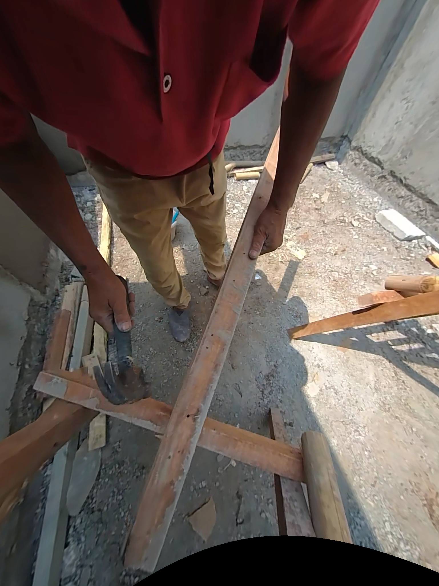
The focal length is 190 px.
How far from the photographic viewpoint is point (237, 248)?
0.45 metres

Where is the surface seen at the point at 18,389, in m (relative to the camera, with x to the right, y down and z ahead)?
(-0.809, 0.389, 0.782)

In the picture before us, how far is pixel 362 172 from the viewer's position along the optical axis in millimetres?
2142

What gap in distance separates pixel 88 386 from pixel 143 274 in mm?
913

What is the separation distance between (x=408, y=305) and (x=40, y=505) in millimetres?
1472

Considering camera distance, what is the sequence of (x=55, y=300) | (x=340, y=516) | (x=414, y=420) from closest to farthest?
(x=340, y=516)
(x=414, y=420)
(x=55, y=300)

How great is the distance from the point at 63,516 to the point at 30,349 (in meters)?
0.66

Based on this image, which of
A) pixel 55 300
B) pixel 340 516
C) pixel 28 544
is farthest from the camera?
pixel 55 300

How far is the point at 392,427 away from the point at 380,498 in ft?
0.90

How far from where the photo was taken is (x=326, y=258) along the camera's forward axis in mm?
1432

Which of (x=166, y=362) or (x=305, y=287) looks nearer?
(x=166, y=362)

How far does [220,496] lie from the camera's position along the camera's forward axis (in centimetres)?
75.6

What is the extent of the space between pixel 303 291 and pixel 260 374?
24.31 inches

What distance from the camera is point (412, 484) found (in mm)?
782

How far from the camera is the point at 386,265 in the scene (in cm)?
144.9

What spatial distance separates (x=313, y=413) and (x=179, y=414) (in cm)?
79.1

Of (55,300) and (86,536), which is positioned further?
(55,300)

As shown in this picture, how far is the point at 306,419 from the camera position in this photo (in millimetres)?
879

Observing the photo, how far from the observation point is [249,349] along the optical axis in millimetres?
1008

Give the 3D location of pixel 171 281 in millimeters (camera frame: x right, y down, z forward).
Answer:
(-191, -47, 777)

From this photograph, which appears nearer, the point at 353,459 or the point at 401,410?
the point at 353,459

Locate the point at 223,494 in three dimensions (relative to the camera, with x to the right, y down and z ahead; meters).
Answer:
(0.017, 0.786, 0.761)

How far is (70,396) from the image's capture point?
1.398ft
